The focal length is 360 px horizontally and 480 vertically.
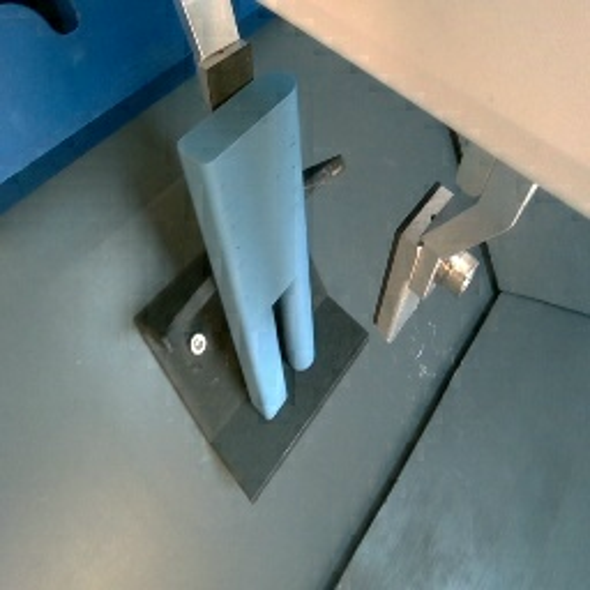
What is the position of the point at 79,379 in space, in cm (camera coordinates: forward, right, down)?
(19.7, -11.5, 3.5)

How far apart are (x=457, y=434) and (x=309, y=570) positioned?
0.168m

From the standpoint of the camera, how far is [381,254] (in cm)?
32.0

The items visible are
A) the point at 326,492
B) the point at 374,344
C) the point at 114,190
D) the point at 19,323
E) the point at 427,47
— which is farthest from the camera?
the point at 374,344

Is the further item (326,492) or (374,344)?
(374,344)

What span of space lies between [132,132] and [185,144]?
104 millimetres

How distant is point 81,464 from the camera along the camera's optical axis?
198 millimetres

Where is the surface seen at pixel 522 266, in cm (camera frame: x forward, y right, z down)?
(39.6, 26.0, -2.4)

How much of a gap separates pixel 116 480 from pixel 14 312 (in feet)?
0.290

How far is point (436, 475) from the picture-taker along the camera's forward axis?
325 millimetres

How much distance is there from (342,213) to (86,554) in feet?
0.799

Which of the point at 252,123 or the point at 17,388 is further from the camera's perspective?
the point at 17,388

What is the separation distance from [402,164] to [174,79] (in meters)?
0.215

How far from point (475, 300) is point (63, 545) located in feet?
1.328

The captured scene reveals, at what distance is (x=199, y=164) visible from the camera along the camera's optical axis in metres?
0.122

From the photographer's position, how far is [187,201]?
22.7 centimetres

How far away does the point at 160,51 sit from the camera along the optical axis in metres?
0.168

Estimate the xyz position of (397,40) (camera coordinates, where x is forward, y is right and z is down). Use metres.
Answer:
(0.075, 0.023, -0.040)

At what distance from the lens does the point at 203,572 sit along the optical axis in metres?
0.238

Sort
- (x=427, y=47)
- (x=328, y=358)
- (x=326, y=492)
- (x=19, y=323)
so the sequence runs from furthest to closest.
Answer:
(x=326, y=492) → (x=328, y=358) → (x=19, y=323) → (x=427, y=47)

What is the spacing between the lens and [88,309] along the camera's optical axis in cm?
19.9

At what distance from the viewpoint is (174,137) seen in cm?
22.1
